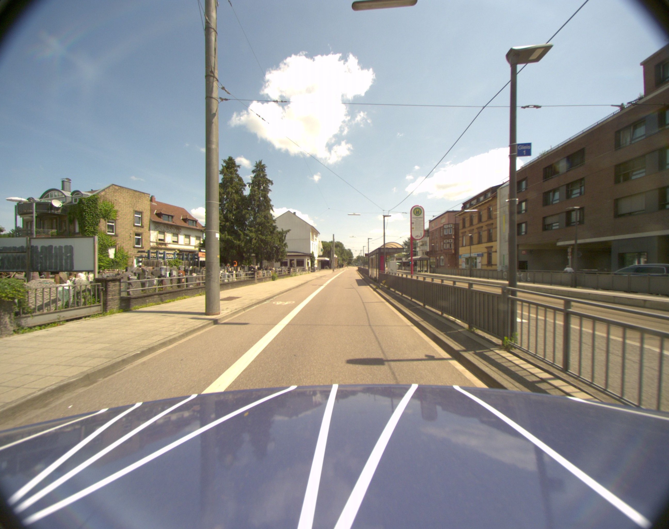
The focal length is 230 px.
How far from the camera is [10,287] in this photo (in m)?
4.66

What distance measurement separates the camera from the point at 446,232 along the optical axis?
5718 cm

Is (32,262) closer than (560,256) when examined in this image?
Yes

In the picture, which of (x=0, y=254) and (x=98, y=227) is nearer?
(x=0, y=254)

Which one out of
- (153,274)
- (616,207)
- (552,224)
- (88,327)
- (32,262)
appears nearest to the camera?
(88,327)

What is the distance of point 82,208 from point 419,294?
129ft

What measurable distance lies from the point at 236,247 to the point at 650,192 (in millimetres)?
39392

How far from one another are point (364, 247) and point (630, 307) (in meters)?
32.4

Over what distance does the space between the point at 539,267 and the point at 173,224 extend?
55.3 m

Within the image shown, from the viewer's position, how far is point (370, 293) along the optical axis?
13727 mm

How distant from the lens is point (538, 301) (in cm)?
1122

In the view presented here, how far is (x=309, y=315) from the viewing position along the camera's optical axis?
784 centimetres

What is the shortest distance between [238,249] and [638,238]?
3855cm

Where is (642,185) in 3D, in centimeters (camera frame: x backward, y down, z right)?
(-1837, -636, 2395)

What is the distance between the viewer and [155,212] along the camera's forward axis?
37.2 m

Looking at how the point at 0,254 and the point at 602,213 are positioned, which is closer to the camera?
the point at 0,254

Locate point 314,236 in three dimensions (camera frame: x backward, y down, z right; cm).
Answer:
(-5629, -724, -520)

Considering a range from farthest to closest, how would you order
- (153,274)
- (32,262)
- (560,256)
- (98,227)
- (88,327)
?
(560,256) → (98,227) → (153,274) → (32,262) → (88,327)

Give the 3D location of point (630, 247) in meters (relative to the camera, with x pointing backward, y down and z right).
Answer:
(-19.23, -1.62, 24.13)

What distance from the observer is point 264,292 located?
13.6m

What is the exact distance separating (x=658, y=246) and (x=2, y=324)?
33303mm

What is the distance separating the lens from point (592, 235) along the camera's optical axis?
72.6 ft

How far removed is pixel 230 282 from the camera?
16.6 m
